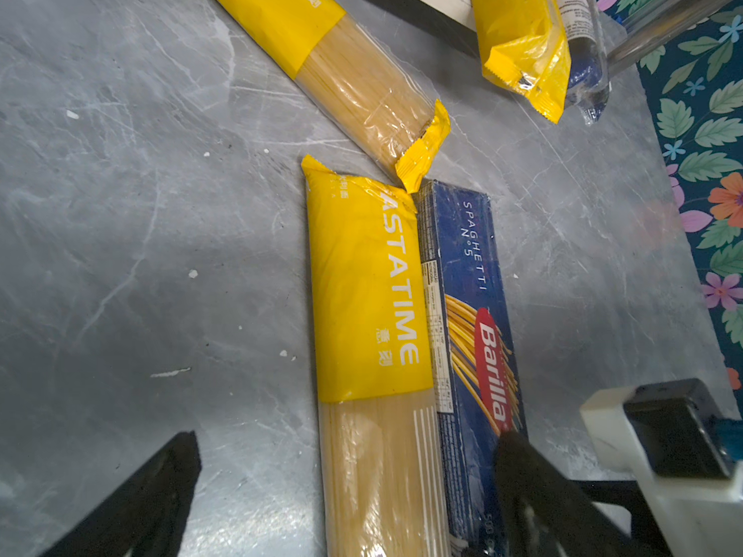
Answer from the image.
Q: Looking at the frame, which way is the slanted yellow bag at (522, 38) from the blue spaghetti box at (471, 344), up or down?
A: Up.
Q: Please indicate whether the blue spaghetti box at (471, 344) is to the right or left of the gripper jaws in the image.
A: Right.
Q: Horizontal centring check: should the slanted yellow bag at (522, 38) move left or right, with the camera held still?
A: Left.
